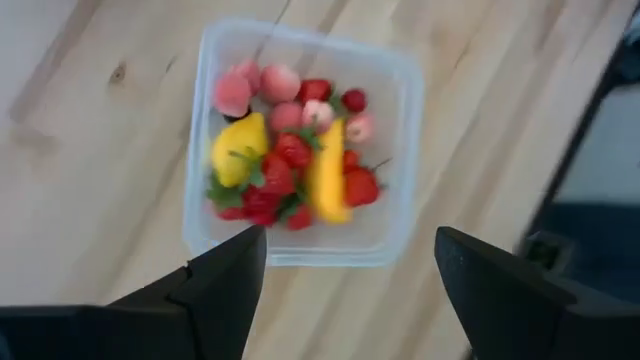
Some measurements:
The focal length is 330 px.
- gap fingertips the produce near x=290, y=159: 0.15 metres.
